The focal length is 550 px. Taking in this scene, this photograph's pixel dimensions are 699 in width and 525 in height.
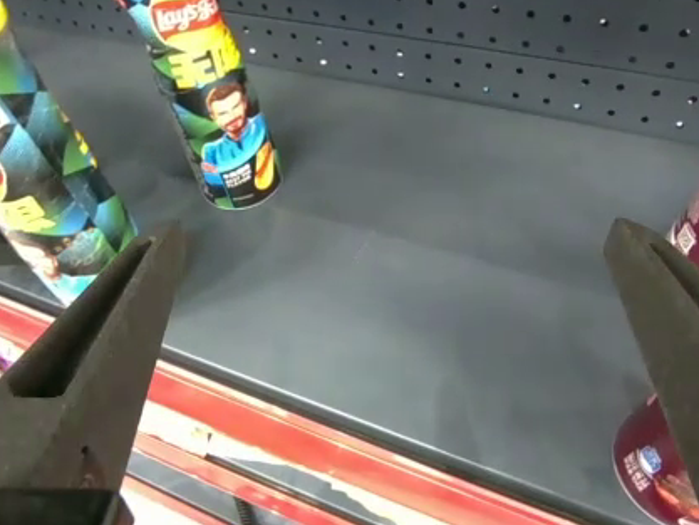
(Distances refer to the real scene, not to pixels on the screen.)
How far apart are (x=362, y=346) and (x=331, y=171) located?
157 mm

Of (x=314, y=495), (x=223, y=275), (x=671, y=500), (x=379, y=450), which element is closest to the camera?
(x=671, y=500)

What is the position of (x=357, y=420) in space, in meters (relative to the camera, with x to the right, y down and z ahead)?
(0.005, 0.091, 0.321)

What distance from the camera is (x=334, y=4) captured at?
0.449 meters

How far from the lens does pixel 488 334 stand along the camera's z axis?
345 mm

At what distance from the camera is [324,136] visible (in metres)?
0.466

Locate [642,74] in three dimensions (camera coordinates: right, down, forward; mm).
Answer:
(213, -136, 397)

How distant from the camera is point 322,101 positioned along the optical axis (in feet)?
1.615

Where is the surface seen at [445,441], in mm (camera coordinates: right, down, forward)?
(53, 100, 309)

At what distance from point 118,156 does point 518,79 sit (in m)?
0.344

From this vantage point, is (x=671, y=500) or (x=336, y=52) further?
(x=336, y=52)

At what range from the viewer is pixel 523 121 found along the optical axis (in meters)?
0.455

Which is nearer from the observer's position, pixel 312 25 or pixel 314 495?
pixel 312 25

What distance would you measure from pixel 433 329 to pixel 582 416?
9.8 cm

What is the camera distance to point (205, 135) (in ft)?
1.182

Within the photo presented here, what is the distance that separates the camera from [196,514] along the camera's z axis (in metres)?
1.114

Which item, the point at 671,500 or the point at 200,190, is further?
the point at 200,190

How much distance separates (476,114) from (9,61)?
1.141ft

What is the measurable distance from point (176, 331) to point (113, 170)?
184 mm

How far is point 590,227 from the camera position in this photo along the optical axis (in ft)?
1.267

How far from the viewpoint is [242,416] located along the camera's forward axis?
34.4 cm

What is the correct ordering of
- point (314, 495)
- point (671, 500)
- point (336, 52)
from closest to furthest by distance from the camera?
1. point (671, 500)
2. point (336, 52)
3. point (314, 495)

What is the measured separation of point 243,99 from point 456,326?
0.199 metres
